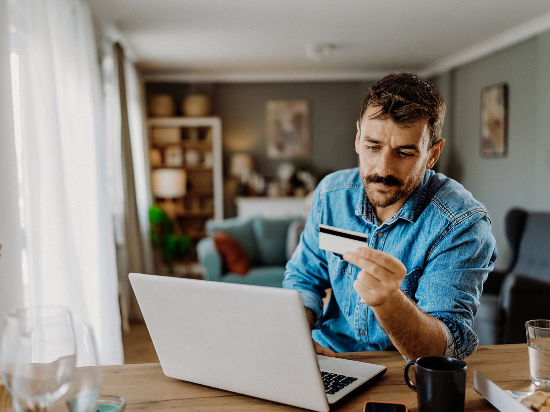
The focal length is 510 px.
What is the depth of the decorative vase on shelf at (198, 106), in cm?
660.2
